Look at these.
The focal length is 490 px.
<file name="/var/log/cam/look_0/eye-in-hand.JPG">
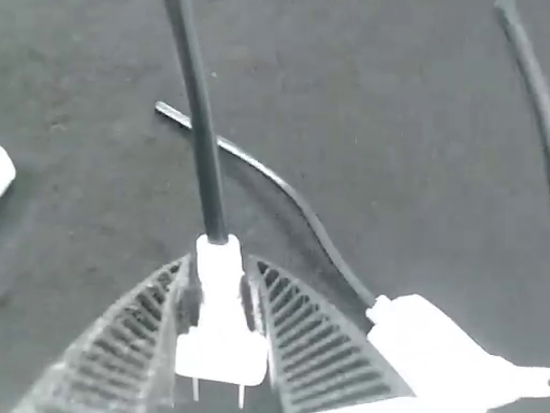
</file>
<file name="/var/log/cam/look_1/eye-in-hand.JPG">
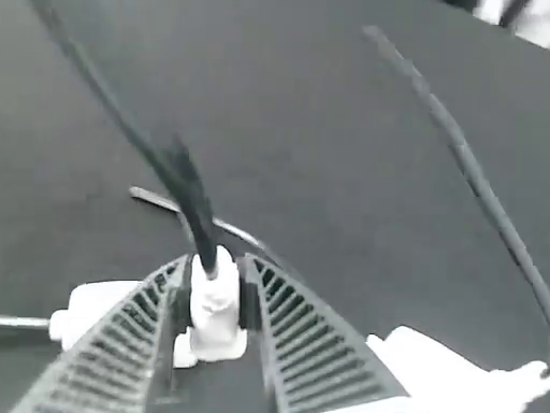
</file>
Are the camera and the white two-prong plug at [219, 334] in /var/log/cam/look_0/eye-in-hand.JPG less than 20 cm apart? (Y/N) Y
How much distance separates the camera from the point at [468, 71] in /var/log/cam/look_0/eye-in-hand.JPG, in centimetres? approx. 28 cm
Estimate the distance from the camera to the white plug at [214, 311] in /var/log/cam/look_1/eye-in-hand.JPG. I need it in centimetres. approx. 12 cm
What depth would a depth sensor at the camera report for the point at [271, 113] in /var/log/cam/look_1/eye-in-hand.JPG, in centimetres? approx. 29 cm
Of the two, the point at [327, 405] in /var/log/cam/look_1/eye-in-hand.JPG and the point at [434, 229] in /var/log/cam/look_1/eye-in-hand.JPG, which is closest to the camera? the point at [327, 405] in /var/log/cam/look_1/eye-in-hand.JPG
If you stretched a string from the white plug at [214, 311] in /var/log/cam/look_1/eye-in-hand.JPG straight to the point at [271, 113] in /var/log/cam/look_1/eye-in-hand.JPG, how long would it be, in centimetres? approx. 19 cm
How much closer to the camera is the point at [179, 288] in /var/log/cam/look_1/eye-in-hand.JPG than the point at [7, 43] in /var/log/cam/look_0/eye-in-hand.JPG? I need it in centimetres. 8 cm
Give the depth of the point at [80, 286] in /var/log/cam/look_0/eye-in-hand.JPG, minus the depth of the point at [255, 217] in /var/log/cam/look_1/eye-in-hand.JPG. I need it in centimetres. -6 cm
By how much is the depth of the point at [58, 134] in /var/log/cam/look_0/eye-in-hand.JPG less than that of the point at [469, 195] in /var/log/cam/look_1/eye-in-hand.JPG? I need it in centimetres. 9 cm
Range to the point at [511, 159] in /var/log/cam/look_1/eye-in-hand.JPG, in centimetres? approx. 30 cm
